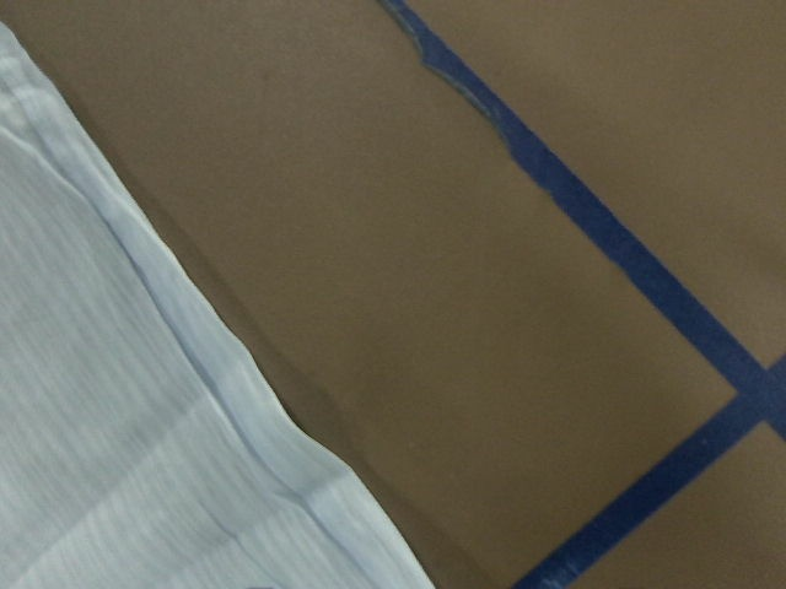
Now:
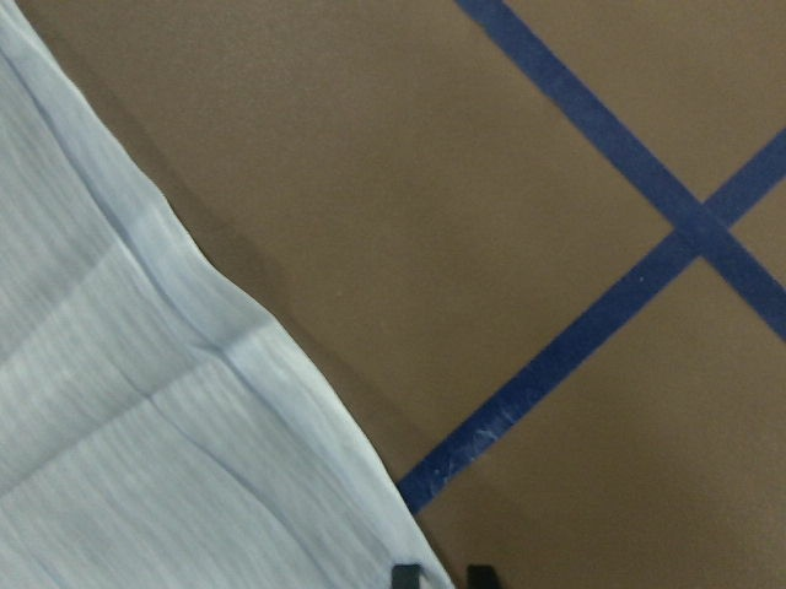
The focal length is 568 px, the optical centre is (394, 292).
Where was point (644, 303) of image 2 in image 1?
[707, 466]
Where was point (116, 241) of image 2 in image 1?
[205, 392]
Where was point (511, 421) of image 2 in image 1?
[575, 573]
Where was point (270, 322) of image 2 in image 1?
[348, 474]
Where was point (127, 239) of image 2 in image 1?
[215, 392]
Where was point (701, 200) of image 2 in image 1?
[765, 367]
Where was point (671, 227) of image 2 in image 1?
[734, 392]
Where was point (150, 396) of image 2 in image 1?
[237, 538]
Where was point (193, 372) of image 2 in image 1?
[276, 517]
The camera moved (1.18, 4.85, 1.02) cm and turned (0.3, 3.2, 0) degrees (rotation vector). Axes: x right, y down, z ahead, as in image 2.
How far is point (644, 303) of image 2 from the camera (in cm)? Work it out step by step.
Match in image 1: (707, 466)
Lens distortion: small
Corrected for the turn = (707, 466) rotated by (-0.3, -3.2, 0) degrees = (667, 464)
Disparity in y = 464 − 303 = 161 px
Pixels from centre = 464 − 292 = 172 px
Depth = (focal length × move down − pixels from centre × move ahead) / disparity = (568 × 4.85 − 172 × 1.02) / 161 = (2754.8 − 175.44) / 161 = 2579.36 / 161 = 16.0 cm
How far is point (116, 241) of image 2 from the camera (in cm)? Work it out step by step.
Match in image 1: (205, 392)
Lens distortion: small
Corrected for the turn = (205, 392) rotated by (-0.3, -3.2, 0) degrees = (169, 397)
Disparity in y = 397 − 241 = 156 px
Pixels from centre = 397 − 292 = 105 px
Depth = (focal length × move down − pixels from centre × move ahead) / disparity = (568 × 4.85 − 105 × 1.02) / 156 = (2754.8 − 107.1) / 156 = 2647.7 / 156 = 17.0 cm
